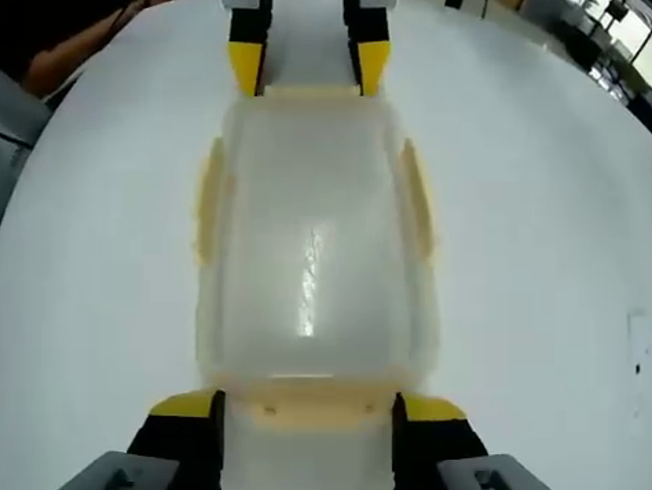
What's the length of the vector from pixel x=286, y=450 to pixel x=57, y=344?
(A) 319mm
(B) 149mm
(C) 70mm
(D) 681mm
B
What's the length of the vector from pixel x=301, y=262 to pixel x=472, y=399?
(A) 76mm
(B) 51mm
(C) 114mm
C
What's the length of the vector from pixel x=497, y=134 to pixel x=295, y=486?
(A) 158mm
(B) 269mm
B
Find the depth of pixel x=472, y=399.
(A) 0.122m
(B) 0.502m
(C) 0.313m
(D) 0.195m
A
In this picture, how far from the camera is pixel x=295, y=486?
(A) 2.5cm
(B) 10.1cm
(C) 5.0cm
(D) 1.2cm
B
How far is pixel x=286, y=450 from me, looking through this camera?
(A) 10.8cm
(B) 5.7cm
A
